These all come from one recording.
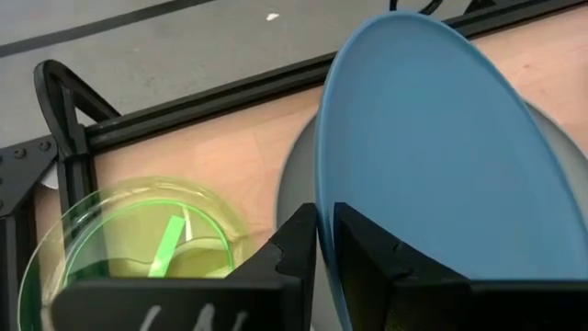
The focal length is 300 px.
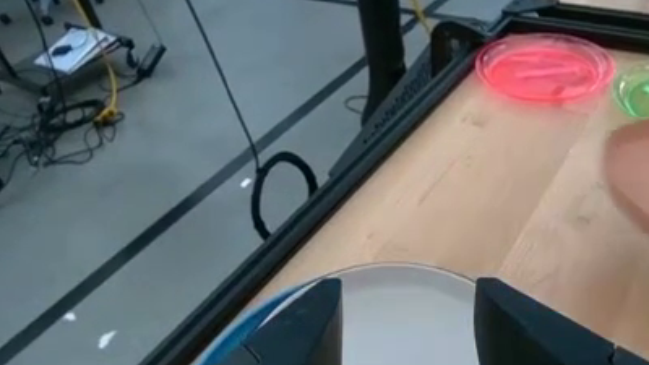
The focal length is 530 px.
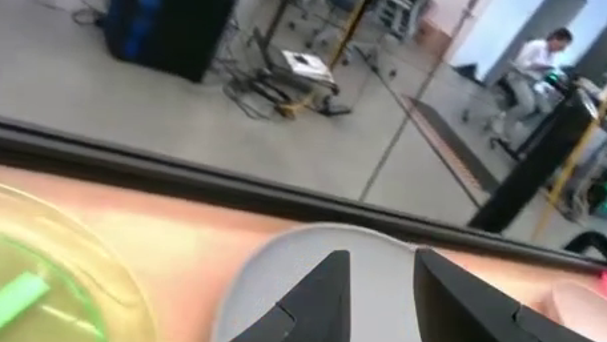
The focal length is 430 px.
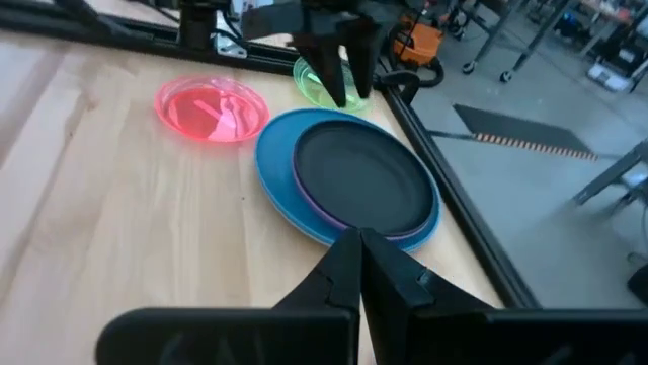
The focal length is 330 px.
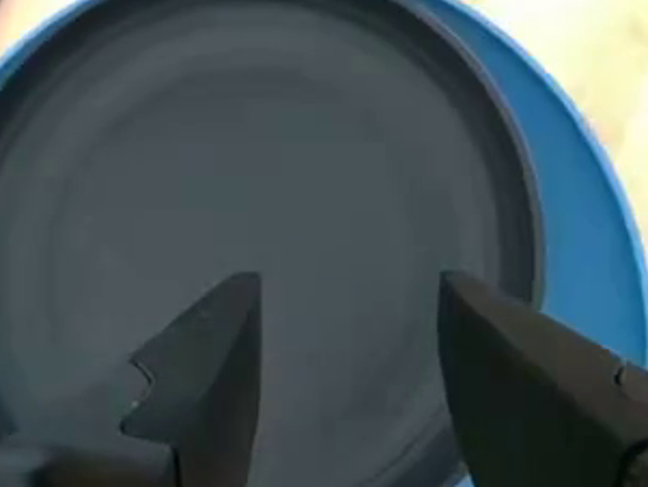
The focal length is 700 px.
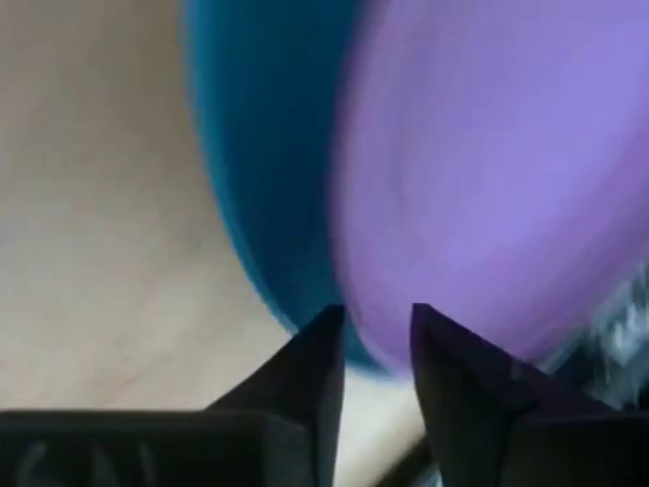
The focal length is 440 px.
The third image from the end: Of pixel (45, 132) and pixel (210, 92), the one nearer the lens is pixel (45, 132).
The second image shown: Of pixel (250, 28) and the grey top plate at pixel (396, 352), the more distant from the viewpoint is pixel (250, 28).
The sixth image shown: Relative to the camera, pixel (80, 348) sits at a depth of 4.7 in.
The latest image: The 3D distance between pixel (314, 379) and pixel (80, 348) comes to 3.3 in.
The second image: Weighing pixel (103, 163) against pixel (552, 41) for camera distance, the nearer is pixel (552, 41).
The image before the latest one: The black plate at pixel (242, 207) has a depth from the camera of 9.7 in.
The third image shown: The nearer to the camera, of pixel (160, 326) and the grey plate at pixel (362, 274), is pixel (160, 326).
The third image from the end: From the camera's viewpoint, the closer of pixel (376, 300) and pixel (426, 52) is pixel (376, 300).
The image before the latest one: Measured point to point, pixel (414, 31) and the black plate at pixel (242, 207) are 3.3 in apart.
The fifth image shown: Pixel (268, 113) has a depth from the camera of 9.8 in.
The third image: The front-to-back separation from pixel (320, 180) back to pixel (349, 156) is 15.3 in.
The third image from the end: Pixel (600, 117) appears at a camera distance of 149.0 in.
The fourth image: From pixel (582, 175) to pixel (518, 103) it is 40.1 in.
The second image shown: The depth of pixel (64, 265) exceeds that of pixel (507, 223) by 52.3 in.
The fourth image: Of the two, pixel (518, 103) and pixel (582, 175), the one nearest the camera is pixel (582, 175).
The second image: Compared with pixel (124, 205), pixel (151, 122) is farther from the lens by 16.6 in.
